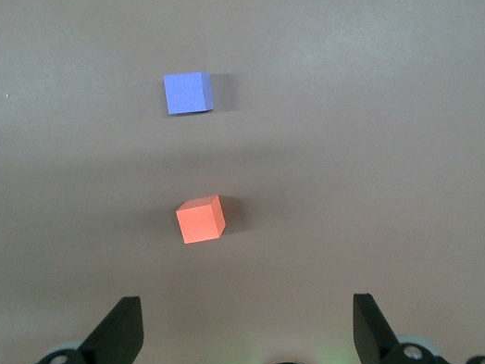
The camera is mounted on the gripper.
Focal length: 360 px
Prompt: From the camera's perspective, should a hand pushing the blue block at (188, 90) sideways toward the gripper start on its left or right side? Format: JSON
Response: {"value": "left"}

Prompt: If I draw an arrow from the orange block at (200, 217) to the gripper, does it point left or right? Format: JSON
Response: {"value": "right"}

